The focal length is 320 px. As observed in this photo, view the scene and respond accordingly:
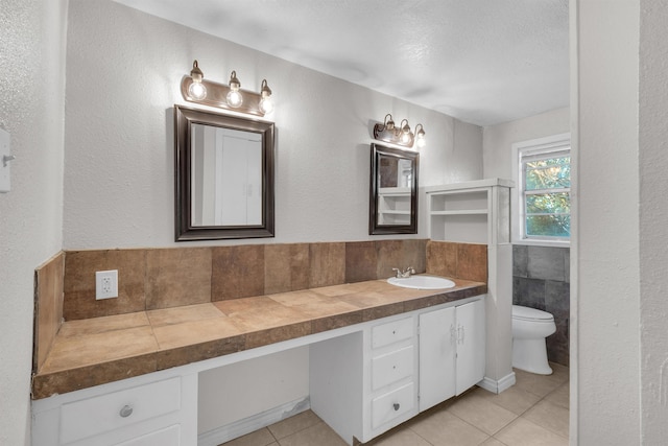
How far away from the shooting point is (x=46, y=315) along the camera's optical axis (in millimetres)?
1104

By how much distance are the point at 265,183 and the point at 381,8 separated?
1.14 meters

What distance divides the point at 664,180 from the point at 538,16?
1.59 m

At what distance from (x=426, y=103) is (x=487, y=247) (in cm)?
137

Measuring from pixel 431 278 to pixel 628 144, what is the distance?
79.0 inches

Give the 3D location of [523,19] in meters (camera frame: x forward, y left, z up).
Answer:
(1.67, -1.00, 1.08)

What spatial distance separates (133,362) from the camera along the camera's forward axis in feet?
3.59

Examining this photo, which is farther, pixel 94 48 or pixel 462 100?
pixel 462 100

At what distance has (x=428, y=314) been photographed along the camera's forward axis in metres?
2.04

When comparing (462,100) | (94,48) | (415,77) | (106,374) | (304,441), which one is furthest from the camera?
(462,100)

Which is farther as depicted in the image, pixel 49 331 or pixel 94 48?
pixel 94 48

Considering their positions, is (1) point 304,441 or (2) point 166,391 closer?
(2) point 166,391

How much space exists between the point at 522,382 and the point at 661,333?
2.54 metres

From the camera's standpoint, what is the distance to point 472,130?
11.1 ft

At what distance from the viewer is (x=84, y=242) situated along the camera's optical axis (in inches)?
58.8

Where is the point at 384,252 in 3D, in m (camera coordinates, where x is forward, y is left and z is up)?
(2.58, -0.41, -0.24)

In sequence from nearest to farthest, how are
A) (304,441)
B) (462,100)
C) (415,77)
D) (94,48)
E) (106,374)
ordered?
(106,374)
(94,48)
(304,441)
(415,77)
(462,100)

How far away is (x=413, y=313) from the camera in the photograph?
1.97 metres

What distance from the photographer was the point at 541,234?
3107mm

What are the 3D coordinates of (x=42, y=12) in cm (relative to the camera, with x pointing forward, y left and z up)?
(100, 92, 67)

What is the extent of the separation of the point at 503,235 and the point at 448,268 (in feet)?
1.72

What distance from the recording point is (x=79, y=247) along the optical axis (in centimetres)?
148

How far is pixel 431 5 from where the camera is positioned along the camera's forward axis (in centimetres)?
158
